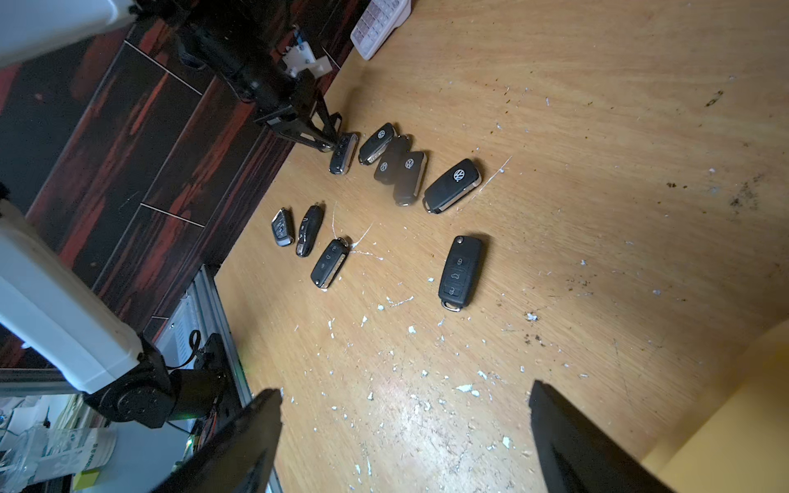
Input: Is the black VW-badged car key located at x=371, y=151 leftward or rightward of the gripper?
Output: left
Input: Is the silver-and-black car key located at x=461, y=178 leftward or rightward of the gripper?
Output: right
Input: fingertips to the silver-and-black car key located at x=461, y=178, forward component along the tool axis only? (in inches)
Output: 9.1 inches
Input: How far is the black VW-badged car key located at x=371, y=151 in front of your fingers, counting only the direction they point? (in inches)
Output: 14.0 inches
